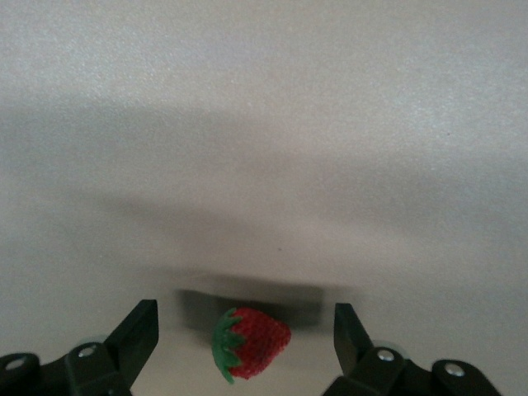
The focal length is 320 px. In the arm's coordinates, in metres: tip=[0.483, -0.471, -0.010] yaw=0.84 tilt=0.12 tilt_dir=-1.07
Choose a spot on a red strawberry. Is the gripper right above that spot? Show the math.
Red strawberry: pixel (248, 338)
Spot straight below the gripper: (246, 322)
Gap right in the picture ≈ 0.004 m
Gap up in the picture ≈ 0.008 m, ignoring height (the point only appears below the landing spot because of the viewpoint)
Picture right, in the arm's axes = (cos(yaw), sin(yaw)) = (cos(0.84), sin(0.84)) = (0.667, 0.745)
Picture up, in the arm's axes = (-sin(yaw), cos(yaw)) = (-0.745, 0.667)
Move = gap right · picture right + gap up · picture up = 0.004 · (0.667, 0.745) + 0.008 · (-0.745, 0.667) = (-0.003, 0.008) m
New position = tip + move = (0.483, -0.471) + (-0.003, 0.008) = (0.480, -0.463) m
Distance to move = √((-0.003)² + 0.008²) = 0.009 m
Lined up (within 0.02 m)? 0.009 < 0.02, so yes
